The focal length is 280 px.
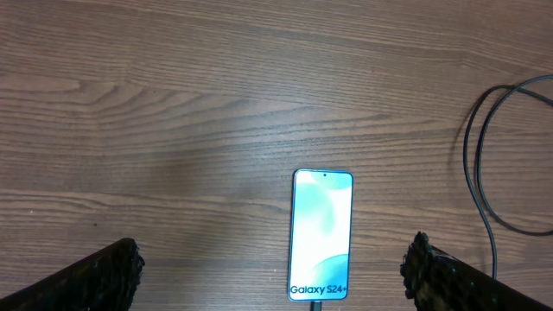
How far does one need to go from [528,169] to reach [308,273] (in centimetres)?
35.8

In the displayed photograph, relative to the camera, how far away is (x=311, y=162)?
351 mm

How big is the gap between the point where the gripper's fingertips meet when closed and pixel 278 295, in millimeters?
280

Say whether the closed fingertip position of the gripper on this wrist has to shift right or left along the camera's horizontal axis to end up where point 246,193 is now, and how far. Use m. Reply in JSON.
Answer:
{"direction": "left", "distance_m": 0.036}

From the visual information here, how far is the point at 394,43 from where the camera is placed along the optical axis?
37.5 centimetres

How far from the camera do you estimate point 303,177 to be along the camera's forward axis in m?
0.341

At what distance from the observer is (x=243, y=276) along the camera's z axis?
1.094ft

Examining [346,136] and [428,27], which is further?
[428,27]

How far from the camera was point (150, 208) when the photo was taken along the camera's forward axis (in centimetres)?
31.8

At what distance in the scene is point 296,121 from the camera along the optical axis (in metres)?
0.349

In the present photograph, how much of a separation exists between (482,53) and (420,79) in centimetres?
11.0

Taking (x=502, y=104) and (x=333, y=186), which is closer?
(x=333, y=186)

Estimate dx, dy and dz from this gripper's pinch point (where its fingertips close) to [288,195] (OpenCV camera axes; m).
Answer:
(0.014, 0.015, 0.250)

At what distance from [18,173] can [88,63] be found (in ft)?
0.456

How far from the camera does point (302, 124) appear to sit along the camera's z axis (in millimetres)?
350

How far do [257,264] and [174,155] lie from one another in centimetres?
16.3

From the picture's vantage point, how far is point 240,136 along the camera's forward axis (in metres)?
0.337

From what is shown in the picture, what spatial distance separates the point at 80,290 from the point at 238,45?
319 mm

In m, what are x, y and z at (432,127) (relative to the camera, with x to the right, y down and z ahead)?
(0.212, -0.039, 0.381)

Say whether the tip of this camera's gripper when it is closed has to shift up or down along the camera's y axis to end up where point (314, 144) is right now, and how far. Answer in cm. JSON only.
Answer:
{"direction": "up", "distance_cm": 4.8}

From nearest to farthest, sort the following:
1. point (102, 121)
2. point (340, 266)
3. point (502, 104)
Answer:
point (102, 121) → point (340, 266) → point (502, 104)

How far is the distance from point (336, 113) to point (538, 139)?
316mm

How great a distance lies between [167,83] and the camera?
0.325 m

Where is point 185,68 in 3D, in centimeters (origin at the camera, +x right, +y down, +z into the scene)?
(-10.8, -10.2, 32.9)

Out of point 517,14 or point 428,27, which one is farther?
point 517,14

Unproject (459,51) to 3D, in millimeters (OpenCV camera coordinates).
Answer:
(256, -147, 391)

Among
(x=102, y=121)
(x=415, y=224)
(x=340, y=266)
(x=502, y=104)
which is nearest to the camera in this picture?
(x=102, y=121)
